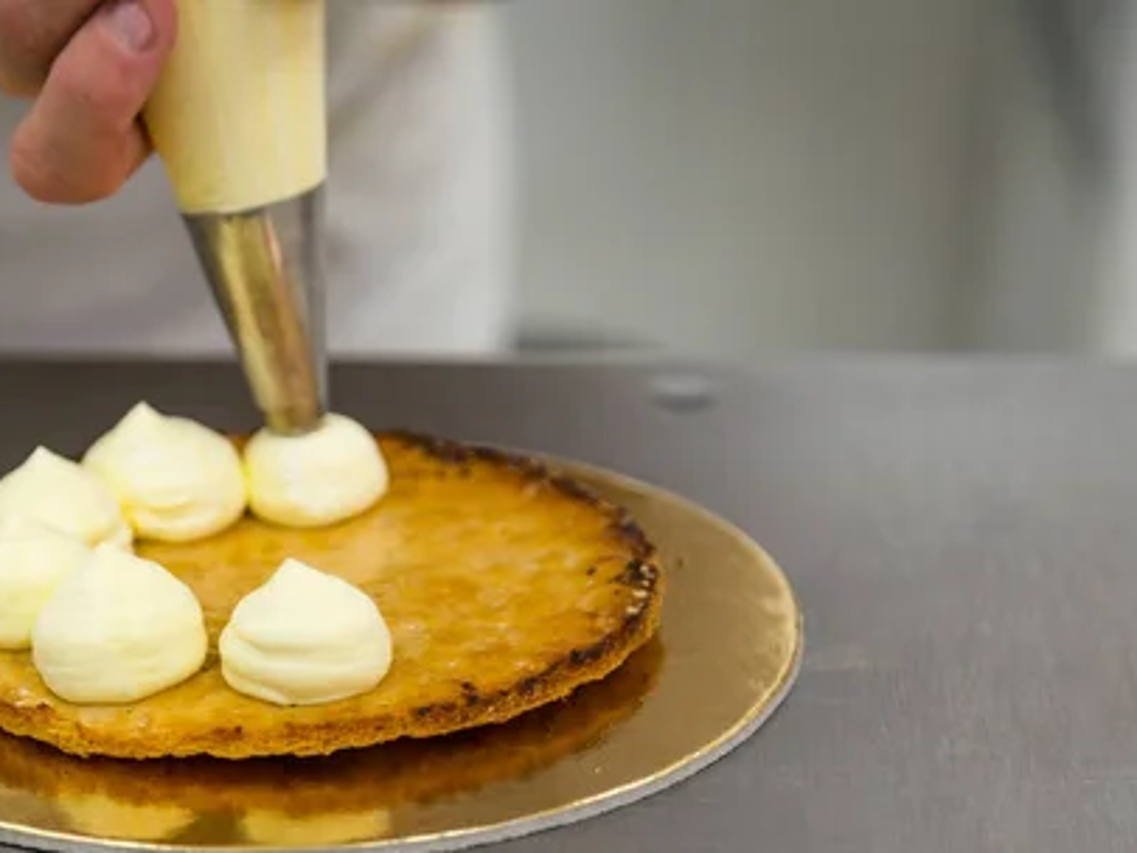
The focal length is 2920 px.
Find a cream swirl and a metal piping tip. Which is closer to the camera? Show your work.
Cream swirl: pixel (304, 641), depth: about 57.5 cm
Metal piping tip: pixel (273, 301), depth: about 66.5 cm
Depths: 57.5 < 66.5
Closer to the camera: cream swirl
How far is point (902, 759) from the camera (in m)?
0.580
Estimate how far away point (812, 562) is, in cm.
66.8
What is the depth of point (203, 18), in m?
0.621
